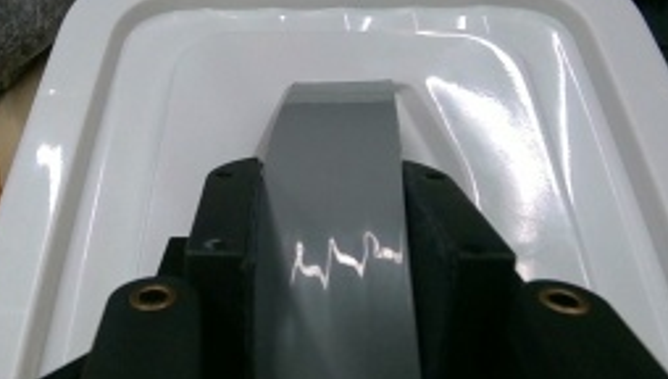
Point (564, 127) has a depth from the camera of 14.5cm.
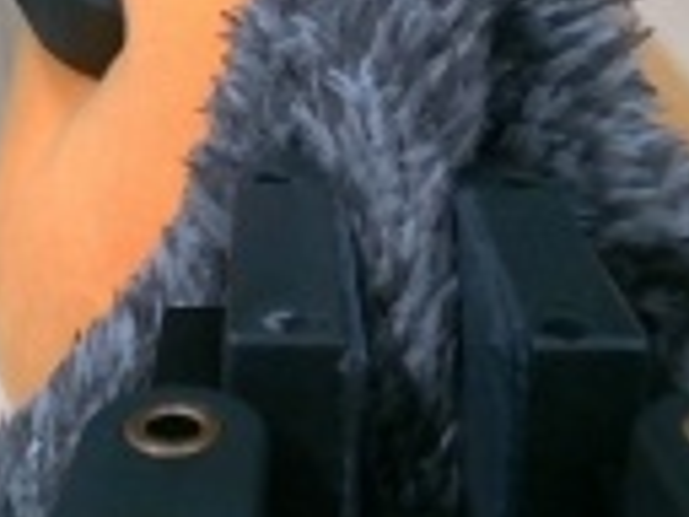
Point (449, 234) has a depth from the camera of 9.6cm.
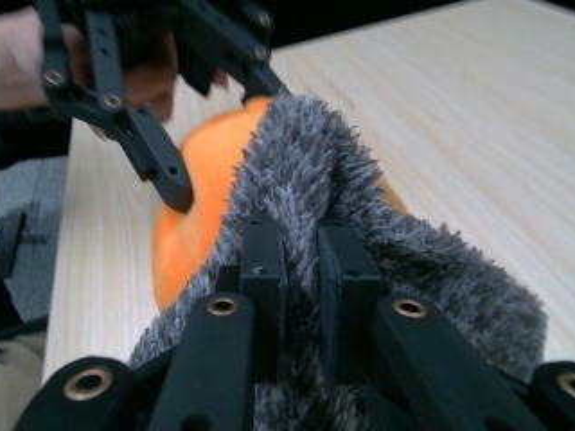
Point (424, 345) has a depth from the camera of 6.0cm.
